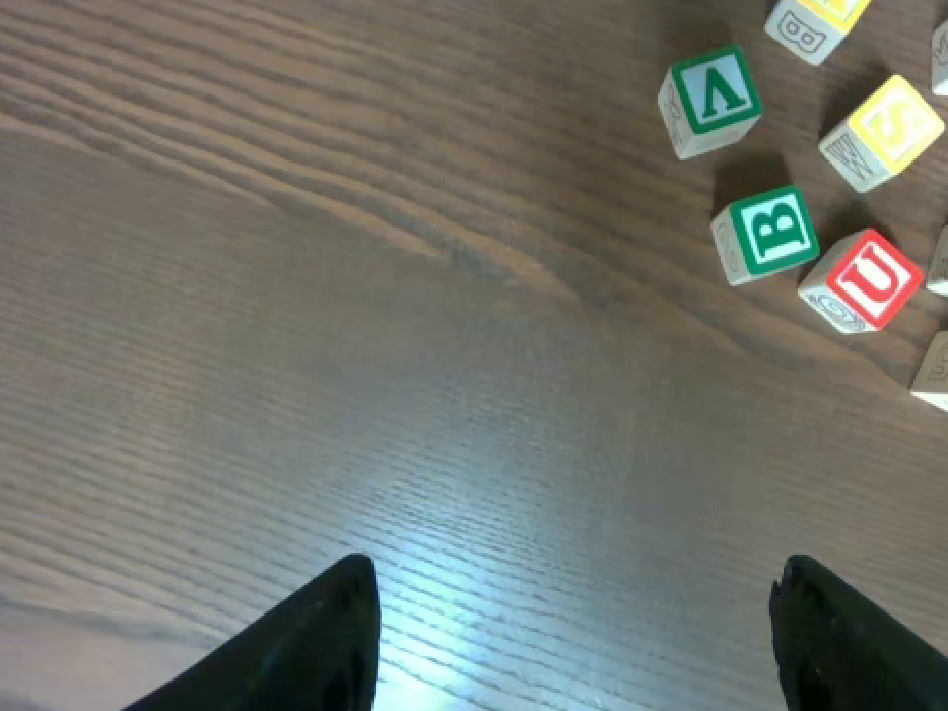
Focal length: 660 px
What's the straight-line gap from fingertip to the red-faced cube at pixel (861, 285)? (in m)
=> Looks like 0.210 metres.
